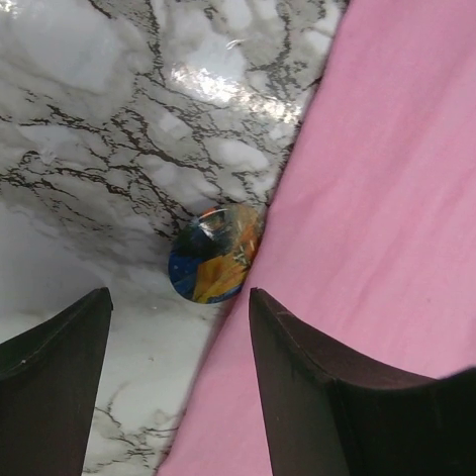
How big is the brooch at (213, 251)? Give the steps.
Real size ≈ 4.1 cm
Edge pixels: (198, 302), (228, 204)
Size in pixels = √((228 - 198)² + (302 - 204)²) = 102 px
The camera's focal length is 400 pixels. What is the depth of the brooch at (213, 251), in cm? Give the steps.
Depth = focal length × real size / size in pixels = 400 × 4.1 / 102 = 16.1 cm
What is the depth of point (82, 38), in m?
0.114
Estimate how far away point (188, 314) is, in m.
0.170
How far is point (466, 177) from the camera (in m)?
0.183
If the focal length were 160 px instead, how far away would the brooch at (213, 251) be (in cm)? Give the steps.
Depth = focal length × real size / size in pixels = 160 × 4.1 / 102 = 6.4 cm
